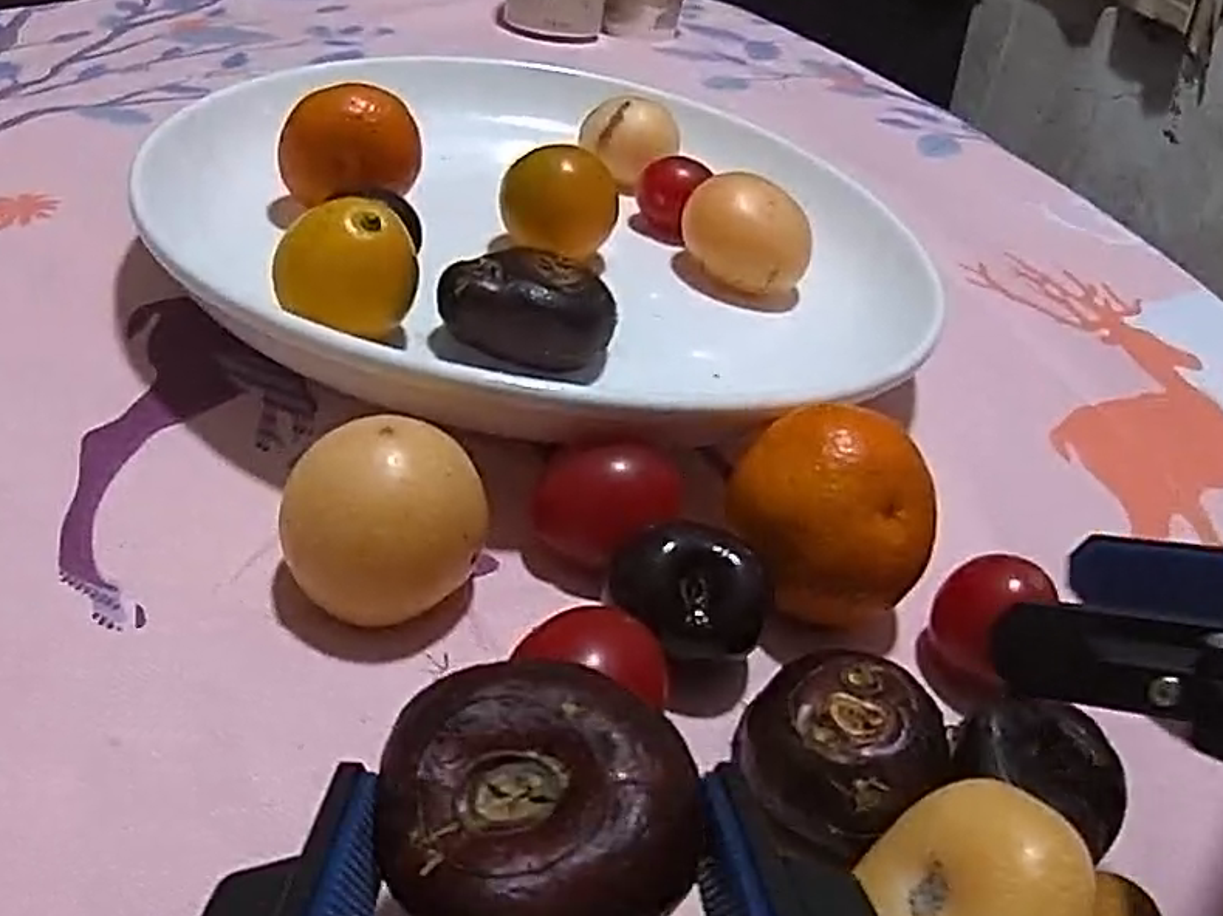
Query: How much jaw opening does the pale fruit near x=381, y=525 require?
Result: 4.0 cm
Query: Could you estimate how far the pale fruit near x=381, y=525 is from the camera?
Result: 17.1 cm
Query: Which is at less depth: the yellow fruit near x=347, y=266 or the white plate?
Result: the yellow fruit
